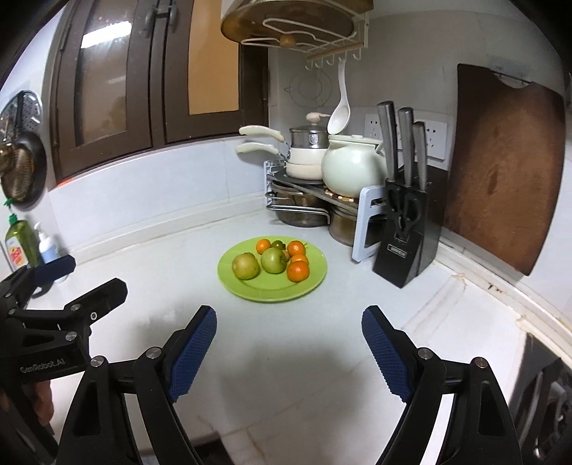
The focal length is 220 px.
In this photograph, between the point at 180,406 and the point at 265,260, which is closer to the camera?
the point at 180,406

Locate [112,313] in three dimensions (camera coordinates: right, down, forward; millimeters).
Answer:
(-348, 132, 313)

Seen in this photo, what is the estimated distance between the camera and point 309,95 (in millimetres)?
559

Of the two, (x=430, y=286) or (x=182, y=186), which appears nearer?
(x=430, y=286)

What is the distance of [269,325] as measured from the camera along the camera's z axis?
12.81 inches

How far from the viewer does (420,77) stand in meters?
0.334

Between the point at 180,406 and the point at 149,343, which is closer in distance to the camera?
the point at 180,406

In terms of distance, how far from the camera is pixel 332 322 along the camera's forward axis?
330 millimetres

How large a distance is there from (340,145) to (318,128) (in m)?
0.172

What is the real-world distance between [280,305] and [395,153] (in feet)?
1.033

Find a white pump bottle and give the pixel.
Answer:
(48, 247)

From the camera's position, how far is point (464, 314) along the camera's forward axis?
0.309m

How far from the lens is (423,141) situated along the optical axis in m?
0.230

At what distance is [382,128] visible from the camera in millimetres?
280

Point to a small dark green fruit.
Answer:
(278, 244)

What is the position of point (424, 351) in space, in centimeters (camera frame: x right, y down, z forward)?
(5.6, 4.4, 7.2)

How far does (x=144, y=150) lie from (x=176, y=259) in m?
0.360

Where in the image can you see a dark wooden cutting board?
(501,172)

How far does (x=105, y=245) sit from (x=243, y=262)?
1.543 ft

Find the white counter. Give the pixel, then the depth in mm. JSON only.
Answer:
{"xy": [286, 376], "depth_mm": 249}

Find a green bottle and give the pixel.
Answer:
[20,247]

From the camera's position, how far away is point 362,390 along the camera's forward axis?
0.735 ft

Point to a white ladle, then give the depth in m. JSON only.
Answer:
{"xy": [340, 114], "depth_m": 0.483}
